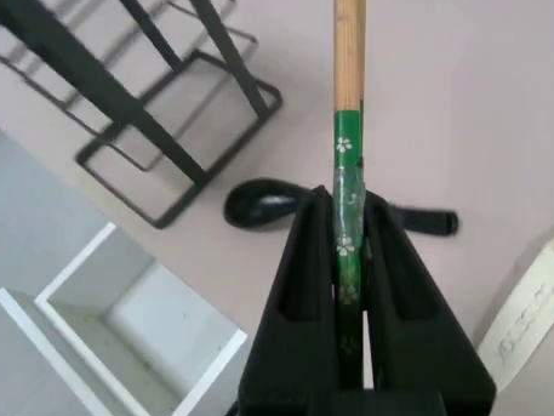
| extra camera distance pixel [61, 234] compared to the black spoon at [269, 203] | 1090mm. |
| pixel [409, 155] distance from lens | 296mm. |
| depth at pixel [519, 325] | 215mm. |
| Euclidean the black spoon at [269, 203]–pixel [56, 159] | 233mm. |
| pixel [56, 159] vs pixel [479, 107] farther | Pixel [56, 159]. |
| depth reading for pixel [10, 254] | 1413mm. |
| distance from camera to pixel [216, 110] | 360mm. |
